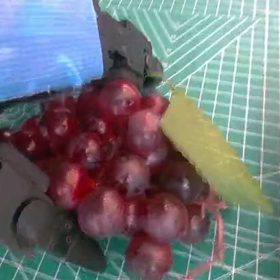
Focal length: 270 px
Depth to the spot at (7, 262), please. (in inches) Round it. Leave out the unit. 5
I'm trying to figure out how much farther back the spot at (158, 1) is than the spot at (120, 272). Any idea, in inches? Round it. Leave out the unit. 5
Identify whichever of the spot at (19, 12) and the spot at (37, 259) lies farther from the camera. spot at (37, 259)
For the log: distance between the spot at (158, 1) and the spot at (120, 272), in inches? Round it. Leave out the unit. 9
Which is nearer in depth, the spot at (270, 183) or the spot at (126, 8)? spot at (270, 183)
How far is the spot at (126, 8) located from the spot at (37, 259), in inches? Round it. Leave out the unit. 8
